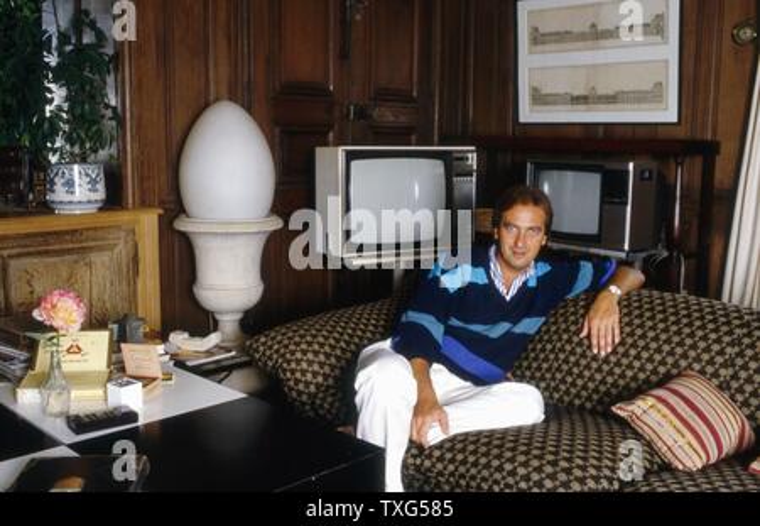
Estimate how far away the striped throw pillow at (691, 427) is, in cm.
191.5
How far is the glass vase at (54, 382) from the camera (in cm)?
171.4
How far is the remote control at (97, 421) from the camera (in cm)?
165.4
